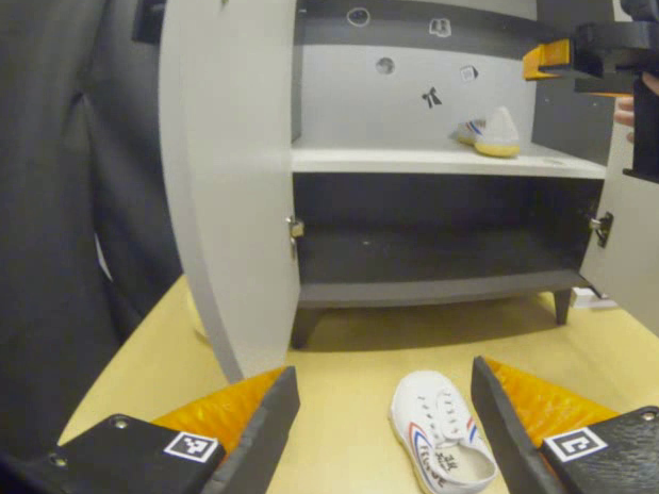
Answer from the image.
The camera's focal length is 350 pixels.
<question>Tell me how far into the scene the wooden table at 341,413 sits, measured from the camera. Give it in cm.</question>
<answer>40 cm</answer>
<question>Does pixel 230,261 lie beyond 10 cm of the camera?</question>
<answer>Yes</answer>
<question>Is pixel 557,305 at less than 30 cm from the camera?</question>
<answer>No</answer>
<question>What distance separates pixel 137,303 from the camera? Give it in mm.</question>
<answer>1086 mm</answer>
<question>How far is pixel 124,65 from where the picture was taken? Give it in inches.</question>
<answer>28 in</answer>
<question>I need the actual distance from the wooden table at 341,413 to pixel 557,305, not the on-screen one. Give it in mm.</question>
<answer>411 mm</answer>
